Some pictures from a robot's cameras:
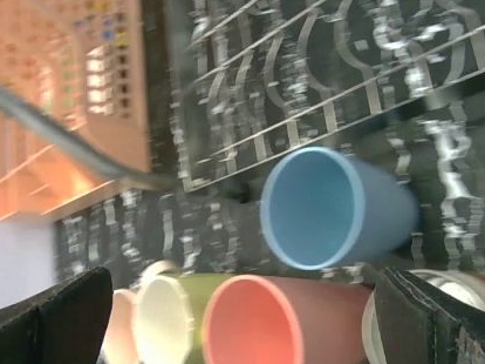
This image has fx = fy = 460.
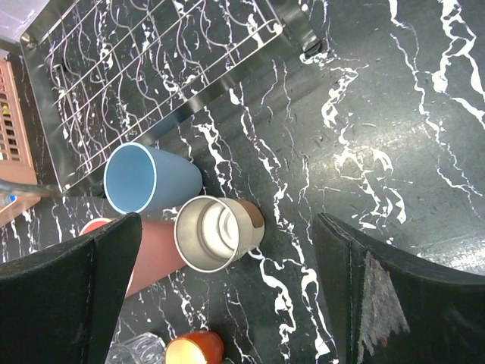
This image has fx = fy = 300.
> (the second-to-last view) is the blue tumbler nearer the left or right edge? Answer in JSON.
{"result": "right"}
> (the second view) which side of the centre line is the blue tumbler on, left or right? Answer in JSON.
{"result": "left"}
